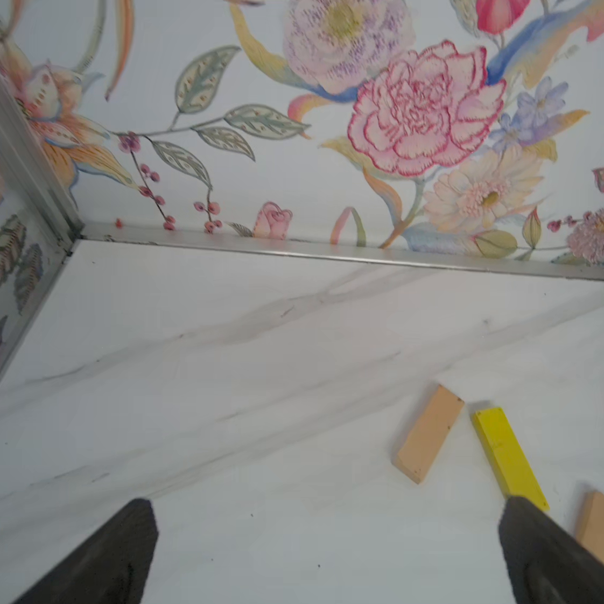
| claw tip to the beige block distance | 26.0cm |
